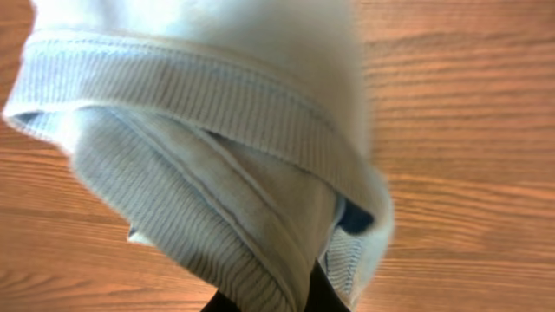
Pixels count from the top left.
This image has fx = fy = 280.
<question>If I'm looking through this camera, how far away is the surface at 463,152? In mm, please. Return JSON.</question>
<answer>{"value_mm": 240}</answer>
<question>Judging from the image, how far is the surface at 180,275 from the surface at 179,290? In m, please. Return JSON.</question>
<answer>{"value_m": 0.023}</answer>
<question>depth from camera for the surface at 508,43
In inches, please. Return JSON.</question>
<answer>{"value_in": 8.4}</answer>
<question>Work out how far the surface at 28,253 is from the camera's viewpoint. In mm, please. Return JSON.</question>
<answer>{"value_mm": 342}</answer>
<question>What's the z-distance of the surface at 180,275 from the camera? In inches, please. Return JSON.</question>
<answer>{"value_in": 12.6}</answer>
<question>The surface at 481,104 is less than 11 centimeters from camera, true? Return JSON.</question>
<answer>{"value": false}</answer>
